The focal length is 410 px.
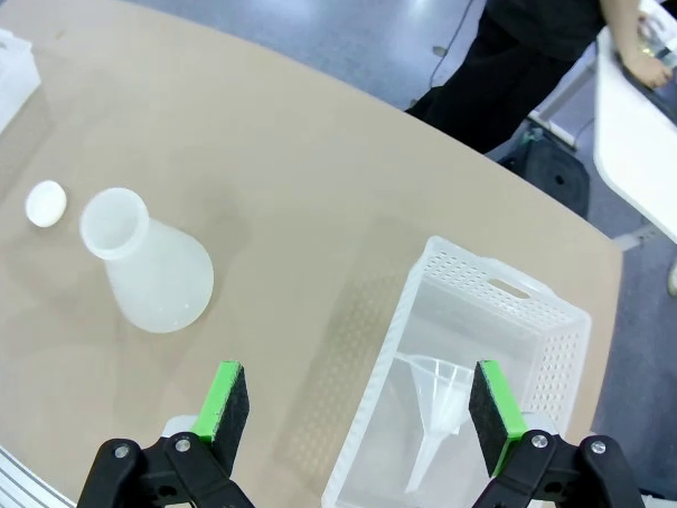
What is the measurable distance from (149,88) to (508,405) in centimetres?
52.2

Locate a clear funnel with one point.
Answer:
[436, 394]

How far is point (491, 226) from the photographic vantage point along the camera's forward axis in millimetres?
481

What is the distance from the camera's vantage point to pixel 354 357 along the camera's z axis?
40.0 centimetres

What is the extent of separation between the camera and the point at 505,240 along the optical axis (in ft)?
1.573

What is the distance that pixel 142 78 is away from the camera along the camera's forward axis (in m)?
0.456

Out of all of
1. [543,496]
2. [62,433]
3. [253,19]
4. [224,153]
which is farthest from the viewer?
[253,19]

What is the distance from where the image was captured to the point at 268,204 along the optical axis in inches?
17.08

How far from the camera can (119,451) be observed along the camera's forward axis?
0.091 m

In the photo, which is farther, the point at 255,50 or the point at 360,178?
the point at 255,50

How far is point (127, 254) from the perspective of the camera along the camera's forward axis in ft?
0.769

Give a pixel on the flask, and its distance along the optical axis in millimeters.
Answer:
[144,270], 268 millimeters

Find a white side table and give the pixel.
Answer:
(647,130)

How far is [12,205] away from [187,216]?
238 millimetres

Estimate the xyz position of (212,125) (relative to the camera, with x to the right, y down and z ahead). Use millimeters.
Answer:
(-151, -153, 451)

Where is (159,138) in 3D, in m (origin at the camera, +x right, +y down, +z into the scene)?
(-0.213, -0.137, 0.434)

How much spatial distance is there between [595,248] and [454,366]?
299 mm

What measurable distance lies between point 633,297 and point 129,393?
203.6 centimetres

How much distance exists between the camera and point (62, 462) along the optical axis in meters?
0.307

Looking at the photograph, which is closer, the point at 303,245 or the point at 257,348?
the point at 257,348
